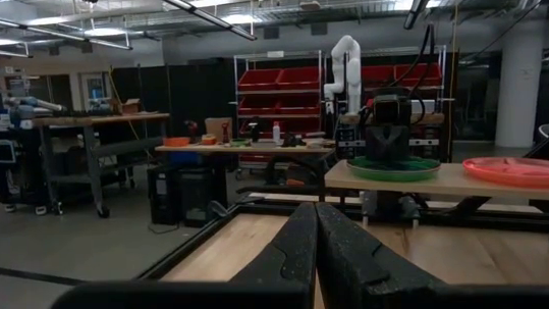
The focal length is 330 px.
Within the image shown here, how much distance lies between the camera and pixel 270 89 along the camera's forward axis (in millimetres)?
4112

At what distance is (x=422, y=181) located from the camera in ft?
1.661

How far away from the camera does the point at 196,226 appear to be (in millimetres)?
3311

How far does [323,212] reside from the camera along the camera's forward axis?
96mm

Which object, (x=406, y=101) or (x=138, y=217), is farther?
(x=138, y=217)

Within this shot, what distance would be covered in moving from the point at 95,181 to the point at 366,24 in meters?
4.266

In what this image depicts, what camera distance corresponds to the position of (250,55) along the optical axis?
4977 millimetres

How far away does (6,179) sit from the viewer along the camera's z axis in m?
3.724

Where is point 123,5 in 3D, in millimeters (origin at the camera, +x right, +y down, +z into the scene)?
(-2308, -2280, 5201)

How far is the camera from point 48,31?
5372 millimetres

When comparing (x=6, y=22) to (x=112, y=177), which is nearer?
(x=112, y=177)

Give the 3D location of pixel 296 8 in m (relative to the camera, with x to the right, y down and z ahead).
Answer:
(0.338, -2.170, 4.958)

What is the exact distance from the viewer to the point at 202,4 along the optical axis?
4.838 meters

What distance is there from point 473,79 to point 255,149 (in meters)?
3.599

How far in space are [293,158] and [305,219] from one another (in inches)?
118.36

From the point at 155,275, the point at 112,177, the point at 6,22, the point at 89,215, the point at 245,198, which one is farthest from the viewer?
the point at 6,22

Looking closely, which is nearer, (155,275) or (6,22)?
(155,275)

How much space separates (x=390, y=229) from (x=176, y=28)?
538.0 cm

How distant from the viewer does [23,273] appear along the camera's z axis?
240.4cm

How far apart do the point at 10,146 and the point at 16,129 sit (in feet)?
0.645

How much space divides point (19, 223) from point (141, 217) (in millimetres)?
1187

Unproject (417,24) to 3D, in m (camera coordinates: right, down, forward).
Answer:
(2.154, -1.953, 4.916)

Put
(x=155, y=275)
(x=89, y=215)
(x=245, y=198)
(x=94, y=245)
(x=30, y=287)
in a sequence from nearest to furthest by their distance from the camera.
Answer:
(x=155, y=275)
(x=245, y=198)
(x=30, y=287)
(x=94, y=245)
(x=89, y=215)
